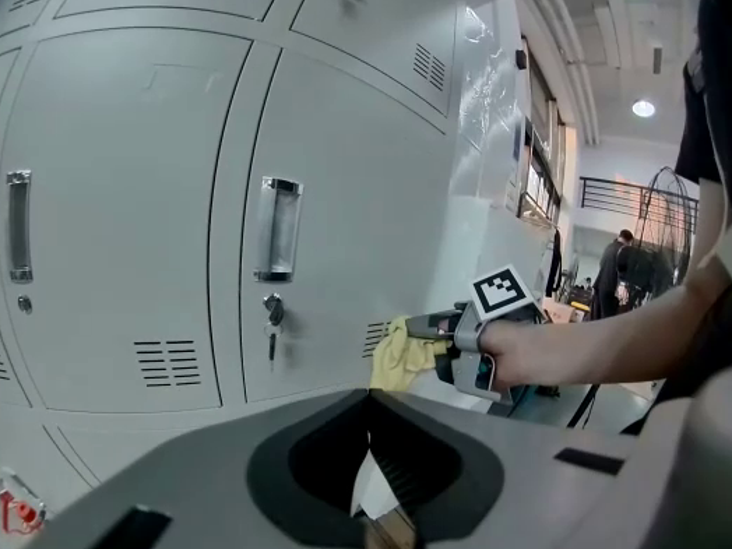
Grasp planning: width of the handle at pixel (280,194)? Tell me briefly. -> Best guess: 40 millimeters.
Ranking the handle at pixel (280,194) and the cloth at pixel (401,356) by distance from the camera, which comes out farther? Tell me briefly. -> That would be the cloth.
